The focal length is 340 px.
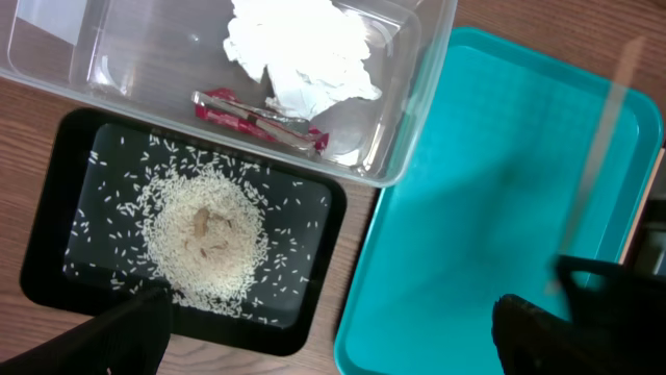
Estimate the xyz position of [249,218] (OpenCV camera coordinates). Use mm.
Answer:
(-90, 31, 358)

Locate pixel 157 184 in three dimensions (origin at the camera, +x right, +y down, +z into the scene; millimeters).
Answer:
(-181, -4, 345)

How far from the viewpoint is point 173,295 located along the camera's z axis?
0.358m

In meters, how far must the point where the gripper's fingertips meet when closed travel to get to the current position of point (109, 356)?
0.052

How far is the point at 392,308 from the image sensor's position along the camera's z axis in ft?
1.270

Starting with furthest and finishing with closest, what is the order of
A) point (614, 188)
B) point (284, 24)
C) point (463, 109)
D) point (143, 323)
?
point (614, 188), point (463, 109), point (284, 24), point (143, 323)

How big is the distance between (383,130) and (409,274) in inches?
6.50

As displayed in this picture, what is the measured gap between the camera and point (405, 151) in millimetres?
273

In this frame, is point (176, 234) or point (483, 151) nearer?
point (176, 234)

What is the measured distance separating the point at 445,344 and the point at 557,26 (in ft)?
1.284

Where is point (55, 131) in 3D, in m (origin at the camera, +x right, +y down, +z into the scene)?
(-0.275, -0.056, 0.331)

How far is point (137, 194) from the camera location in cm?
34.3

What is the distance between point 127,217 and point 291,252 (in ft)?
0.565

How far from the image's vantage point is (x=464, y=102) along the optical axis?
0.377 m

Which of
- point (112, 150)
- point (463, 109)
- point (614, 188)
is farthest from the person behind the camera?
point (614, 188)

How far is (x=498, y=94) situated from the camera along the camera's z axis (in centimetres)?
38.1

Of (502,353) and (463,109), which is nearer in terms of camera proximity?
(502,353)

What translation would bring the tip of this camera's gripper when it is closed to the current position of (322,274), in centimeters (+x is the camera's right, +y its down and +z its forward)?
(-1.2, 6.1, 27.8)

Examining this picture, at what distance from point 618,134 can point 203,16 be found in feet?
1.606

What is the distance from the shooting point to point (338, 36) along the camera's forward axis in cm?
32.8

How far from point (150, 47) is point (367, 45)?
0.219 metres

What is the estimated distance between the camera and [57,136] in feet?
1.053

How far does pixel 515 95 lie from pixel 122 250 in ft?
1.510

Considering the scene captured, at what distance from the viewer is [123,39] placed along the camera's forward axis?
0.327 m

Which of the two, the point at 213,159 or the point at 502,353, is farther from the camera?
the point at 213,159

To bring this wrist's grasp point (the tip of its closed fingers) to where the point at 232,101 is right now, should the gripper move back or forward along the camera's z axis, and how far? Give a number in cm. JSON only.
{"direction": "forward", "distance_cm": 22.2}

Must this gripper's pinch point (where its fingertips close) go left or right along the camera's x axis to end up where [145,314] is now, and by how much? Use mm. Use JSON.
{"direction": "left", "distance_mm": 45}
